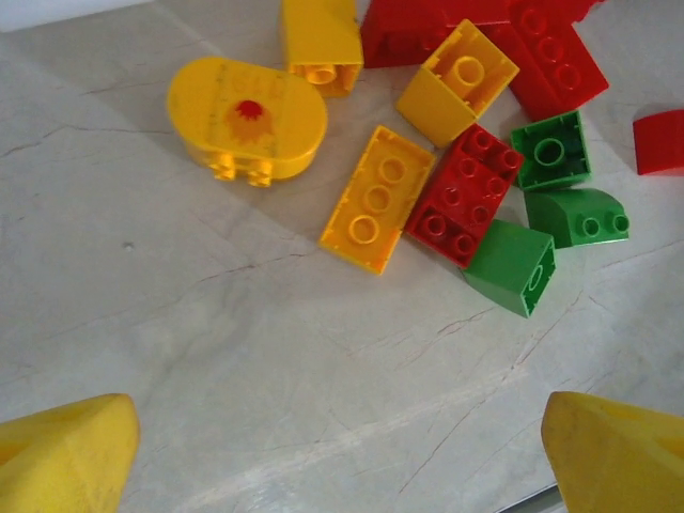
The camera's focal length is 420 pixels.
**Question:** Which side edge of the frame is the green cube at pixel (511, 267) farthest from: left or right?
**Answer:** Left.

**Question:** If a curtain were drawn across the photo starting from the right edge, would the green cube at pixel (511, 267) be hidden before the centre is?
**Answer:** Yes.

